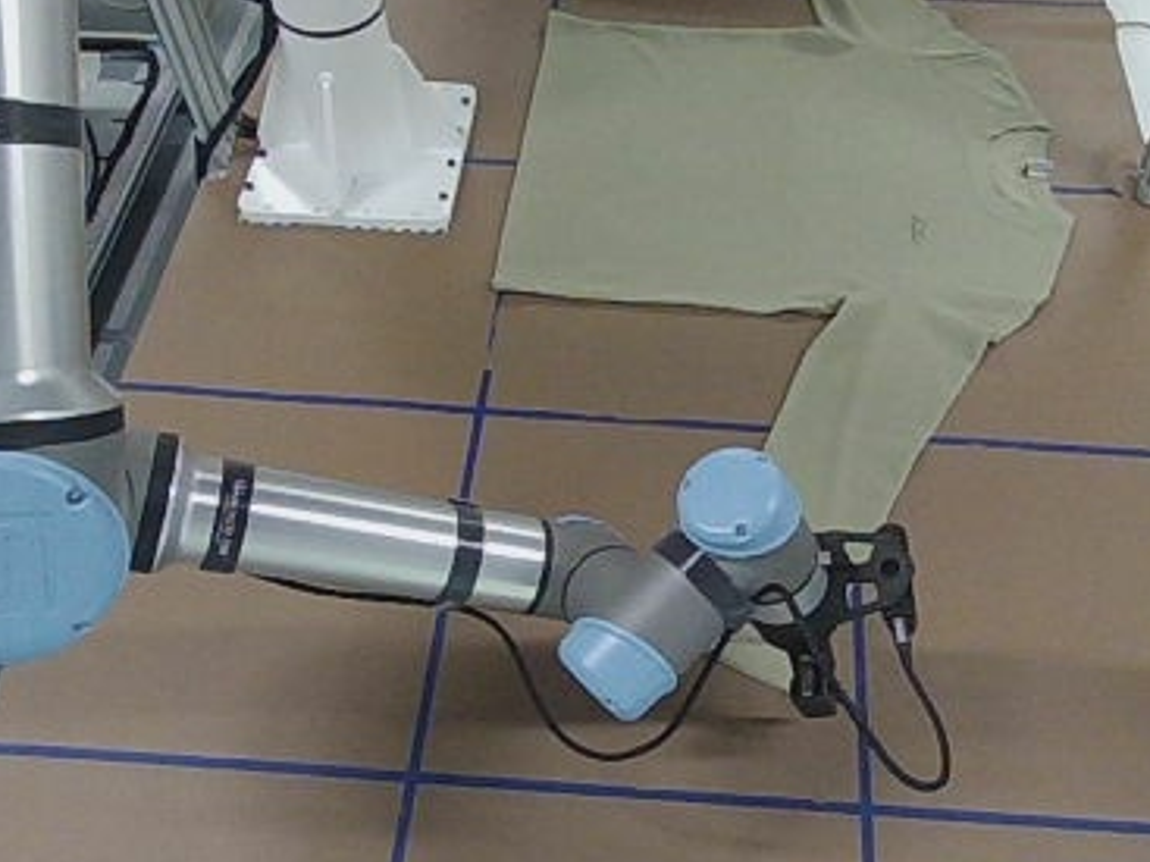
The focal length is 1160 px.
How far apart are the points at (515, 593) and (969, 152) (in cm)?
96.4
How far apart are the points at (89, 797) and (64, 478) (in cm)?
55.1
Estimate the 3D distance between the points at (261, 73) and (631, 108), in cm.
47.2
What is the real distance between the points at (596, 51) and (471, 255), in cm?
42.0
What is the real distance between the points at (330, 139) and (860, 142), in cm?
66.9
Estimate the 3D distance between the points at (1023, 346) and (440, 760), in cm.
78.0
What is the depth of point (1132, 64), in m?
1.77
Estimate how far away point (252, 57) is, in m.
1.36
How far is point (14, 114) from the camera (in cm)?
56.5
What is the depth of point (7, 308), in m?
0.58
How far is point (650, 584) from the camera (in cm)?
76.7
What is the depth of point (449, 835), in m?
0.99
